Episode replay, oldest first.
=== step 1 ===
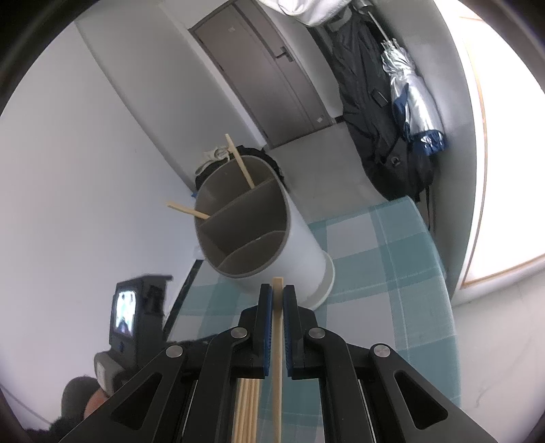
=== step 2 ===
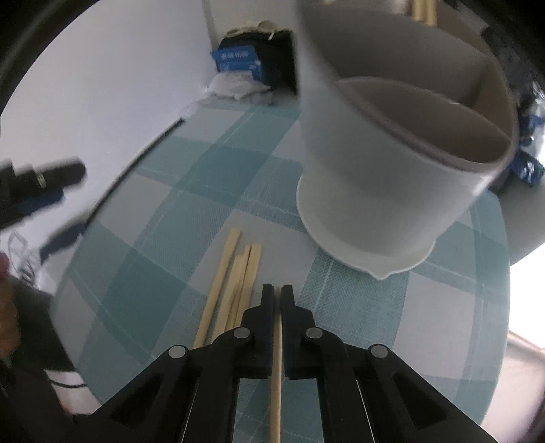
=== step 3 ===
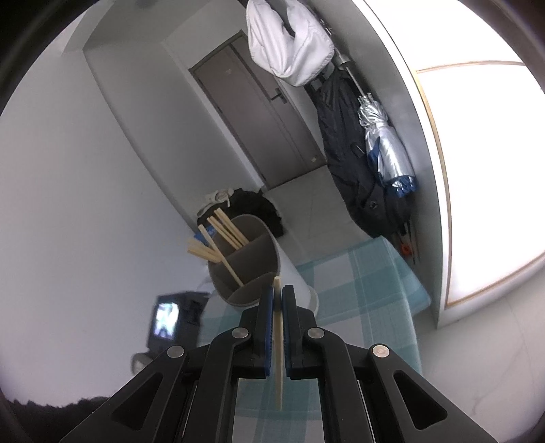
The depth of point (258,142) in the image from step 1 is 244 centimeters.
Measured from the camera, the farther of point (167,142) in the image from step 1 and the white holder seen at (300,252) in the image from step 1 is point (167,142) in the image from step 1.
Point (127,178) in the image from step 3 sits 105 centimeters from the camera.
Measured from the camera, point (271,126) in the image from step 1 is 232 centimeters away.
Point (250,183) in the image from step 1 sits 24 centimeters from the camera.
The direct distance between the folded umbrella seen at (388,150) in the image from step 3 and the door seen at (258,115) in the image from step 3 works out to 229 centimeters.
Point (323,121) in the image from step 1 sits 214 centimeters from the camera.
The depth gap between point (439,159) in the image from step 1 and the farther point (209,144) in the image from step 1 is 131 centimeters.
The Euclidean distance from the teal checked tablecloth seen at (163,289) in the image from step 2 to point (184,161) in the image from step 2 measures 14 centimeters.
